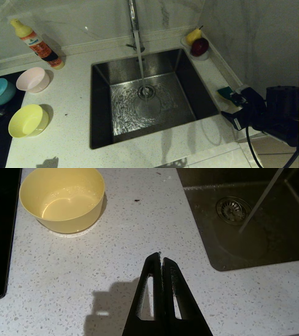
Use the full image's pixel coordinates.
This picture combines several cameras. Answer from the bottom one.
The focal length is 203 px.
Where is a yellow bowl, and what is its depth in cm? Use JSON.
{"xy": [62, 195], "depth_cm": 34.8}
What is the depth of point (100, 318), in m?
0.266
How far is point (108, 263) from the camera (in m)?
0.301
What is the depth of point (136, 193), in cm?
35.9
